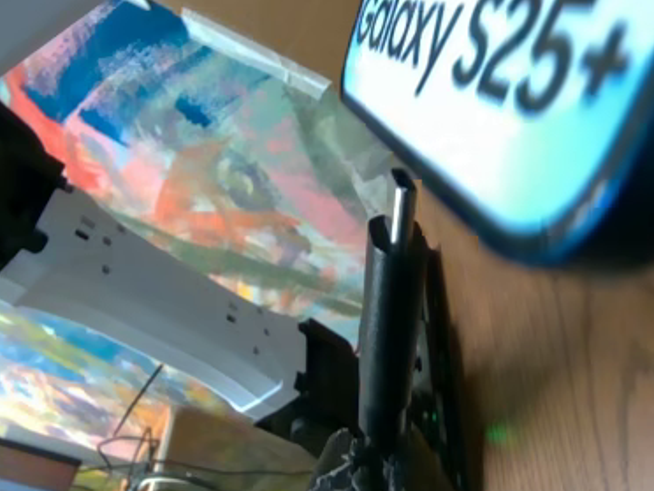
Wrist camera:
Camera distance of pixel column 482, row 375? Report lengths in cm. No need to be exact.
The depth is 47 centimeters.
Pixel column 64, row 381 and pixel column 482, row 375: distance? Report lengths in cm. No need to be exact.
~137 centimeters
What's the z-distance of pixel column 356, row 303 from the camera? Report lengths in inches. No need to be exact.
Looks like 50 inches.
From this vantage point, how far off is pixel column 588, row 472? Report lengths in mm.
About 341 millimeters from the camera.
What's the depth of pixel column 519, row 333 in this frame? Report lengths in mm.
About 444 millimeters.
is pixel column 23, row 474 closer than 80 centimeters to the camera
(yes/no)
no
